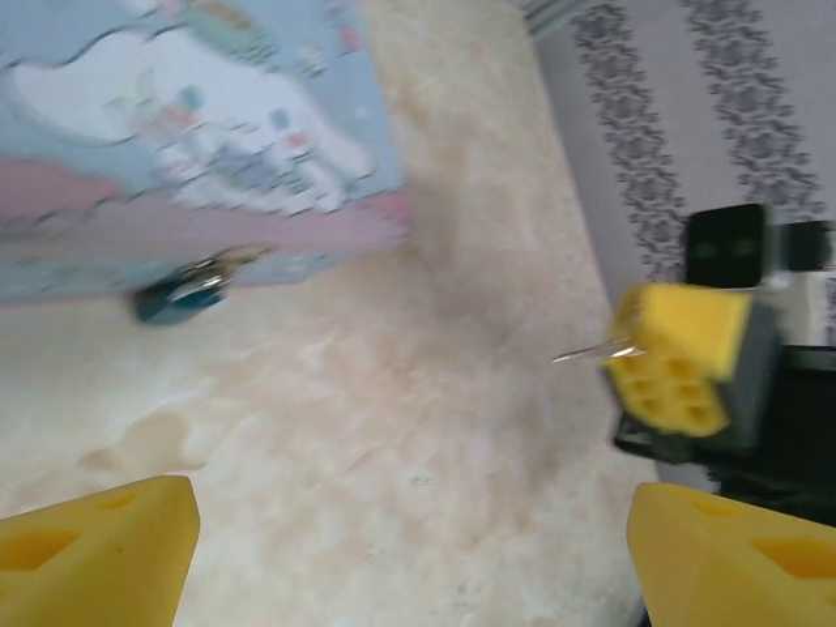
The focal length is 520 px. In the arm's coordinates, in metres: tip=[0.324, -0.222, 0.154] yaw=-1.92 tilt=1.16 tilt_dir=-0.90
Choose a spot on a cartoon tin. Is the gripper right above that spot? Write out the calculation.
Cartoon tin: pixel (196, 131)
Spot straight below the gripper: (100, 527)
Error right in the image ≈ -0.030 m, ignoring height (the point only appears right of the landing spot because of the viewpoint)
Error up in the image ≈ 0.109 m
Image right, in the arm's axes = (cos(yaw), sin(yaw)) = (cos(-1.92), sin(-1.92)) = (-0.342, -0.940)
Image up, in the arm's axes = (-sin(yaw), cos(yaw)) = (0.940, -0.342)
Move = error right × image right + error up × image up = -0.030 × (-0.342, -0.940) + 0.109 × (0.940, -0.342) = (0.113, -0.009) m
Goal = tip + move = (0.324, -0.222) + (0.113, -0.009) = (0.437, -0.231) m
Length of the move = √(0.113² + (-0.009)²) = 0.113 m
Lined up (within 0.02 m)? 0.113 ≥ 0.02, so no
